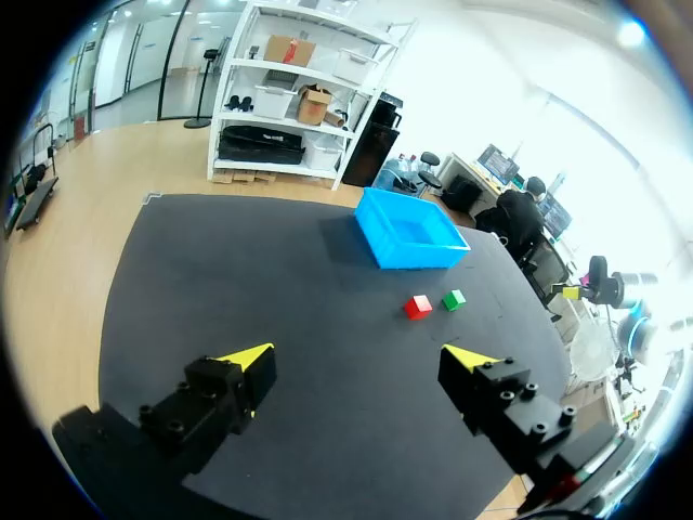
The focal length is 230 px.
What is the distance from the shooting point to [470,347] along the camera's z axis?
14.72 inches

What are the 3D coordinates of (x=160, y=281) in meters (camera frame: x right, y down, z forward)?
(-0.266, 0.022, 0.224)

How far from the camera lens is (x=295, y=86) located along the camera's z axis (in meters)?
1.200

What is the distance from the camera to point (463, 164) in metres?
2.420

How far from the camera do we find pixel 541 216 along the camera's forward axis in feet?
4.951

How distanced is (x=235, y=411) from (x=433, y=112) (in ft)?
9.074

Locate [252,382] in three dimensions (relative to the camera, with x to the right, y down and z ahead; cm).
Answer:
(-4.3, 4.8, 7.8)

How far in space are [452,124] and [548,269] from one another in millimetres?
1961

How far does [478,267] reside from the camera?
1.952ft

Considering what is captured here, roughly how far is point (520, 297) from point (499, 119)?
304.4 centimetres

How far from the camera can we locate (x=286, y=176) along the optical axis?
5.957 ft

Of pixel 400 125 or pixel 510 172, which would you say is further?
pixel 510 172

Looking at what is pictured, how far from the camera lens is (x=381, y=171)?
87.63 inches

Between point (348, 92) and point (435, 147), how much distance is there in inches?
50.28

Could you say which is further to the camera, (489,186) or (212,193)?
(489,186)

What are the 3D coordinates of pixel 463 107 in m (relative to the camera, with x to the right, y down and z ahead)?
(1.288, -1.890, 2.035)

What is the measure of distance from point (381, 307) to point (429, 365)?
0.123 m

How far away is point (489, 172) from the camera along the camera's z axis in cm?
249.8

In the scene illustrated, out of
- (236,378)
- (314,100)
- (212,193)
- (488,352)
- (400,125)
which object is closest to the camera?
(236,378)

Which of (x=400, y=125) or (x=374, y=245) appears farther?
(x=400, y=125)

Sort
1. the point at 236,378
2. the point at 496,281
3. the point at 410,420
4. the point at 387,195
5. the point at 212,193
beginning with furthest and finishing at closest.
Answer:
the point at 212,193, the point at 496,281, the point at 387,195, the point at 410,420, the point at 236,378

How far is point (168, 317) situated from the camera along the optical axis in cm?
20.3

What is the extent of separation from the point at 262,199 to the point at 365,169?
6.119 feet
